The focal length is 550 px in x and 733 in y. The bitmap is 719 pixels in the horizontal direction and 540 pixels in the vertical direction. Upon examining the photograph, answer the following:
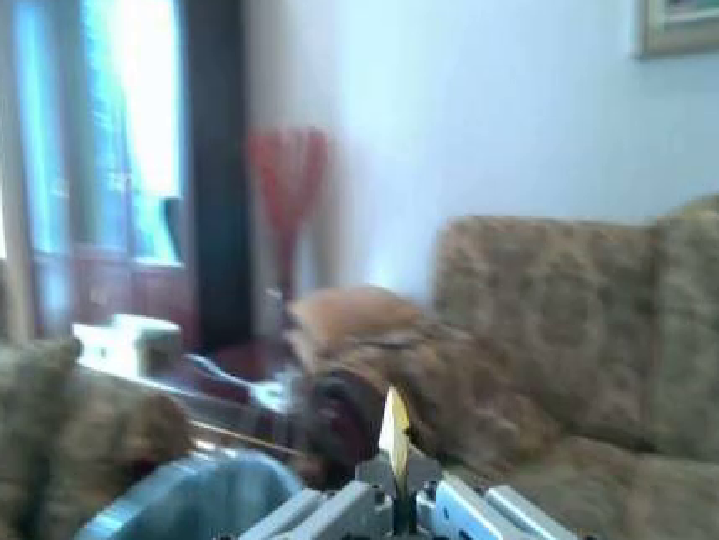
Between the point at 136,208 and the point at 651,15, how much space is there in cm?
234.5

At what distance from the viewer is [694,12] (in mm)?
1797

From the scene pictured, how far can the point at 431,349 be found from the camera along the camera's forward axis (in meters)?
1.619

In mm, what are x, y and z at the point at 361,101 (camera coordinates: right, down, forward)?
(7, -572, 2501)

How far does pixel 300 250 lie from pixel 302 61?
2.253 feet

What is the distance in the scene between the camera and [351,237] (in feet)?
8.447

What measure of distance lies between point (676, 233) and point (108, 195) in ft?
8.617

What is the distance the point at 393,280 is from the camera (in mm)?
2470

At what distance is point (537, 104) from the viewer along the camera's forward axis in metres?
2.092

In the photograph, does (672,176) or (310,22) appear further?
(310,22)

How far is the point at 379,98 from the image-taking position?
245.2 cm

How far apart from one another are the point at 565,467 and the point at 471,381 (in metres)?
0.309

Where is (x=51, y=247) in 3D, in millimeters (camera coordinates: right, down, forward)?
(-1827, -99, 3226)

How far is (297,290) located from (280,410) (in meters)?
1.032

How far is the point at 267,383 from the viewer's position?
6.740 feet

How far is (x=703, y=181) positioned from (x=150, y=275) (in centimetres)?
240.5

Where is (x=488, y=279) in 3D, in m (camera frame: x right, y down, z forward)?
(0.447, 0.024, 1.898)

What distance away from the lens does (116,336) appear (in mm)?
2373

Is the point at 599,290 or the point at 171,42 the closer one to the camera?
the point at 599,290

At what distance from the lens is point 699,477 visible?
1439mm

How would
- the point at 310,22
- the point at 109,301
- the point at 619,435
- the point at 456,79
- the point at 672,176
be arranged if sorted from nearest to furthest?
1. the point at 619,435
2. the point at 672,176
3. the point at 456,79
4. the point at 310,22
5. the point at 109,301

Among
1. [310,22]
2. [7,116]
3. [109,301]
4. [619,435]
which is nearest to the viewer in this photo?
[619,435]

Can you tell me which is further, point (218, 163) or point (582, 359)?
point (218, 163)
